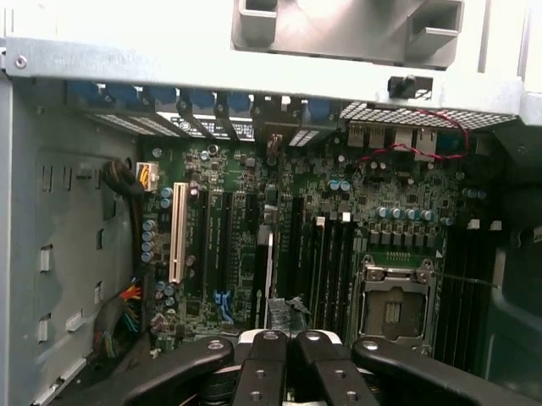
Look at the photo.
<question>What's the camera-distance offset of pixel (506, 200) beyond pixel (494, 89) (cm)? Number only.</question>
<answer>14.9</answer>
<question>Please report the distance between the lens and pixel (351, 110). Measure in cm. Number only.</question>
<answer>23.0</answer>
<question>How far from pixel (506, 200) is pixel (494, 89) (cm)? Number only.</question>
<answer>19.1</answer>
